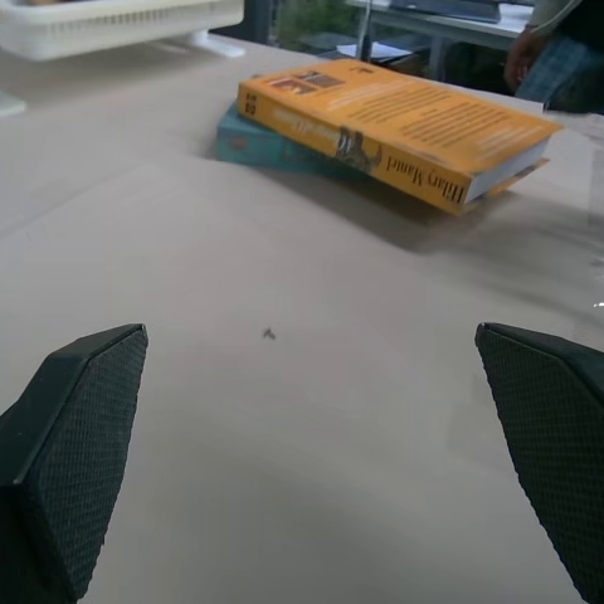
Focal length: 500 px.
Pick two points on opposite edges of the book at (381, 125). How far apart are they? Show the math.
True span ≈ 24.8 cm
Endpoints: (246, 80), (524, 174)
Apparent span = √((524 − 246)² + (174 − 80)²) = 293 px
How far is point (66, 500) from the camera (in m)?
0.06
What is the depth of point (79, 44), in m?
0.52
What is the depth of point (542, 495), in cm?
7.8
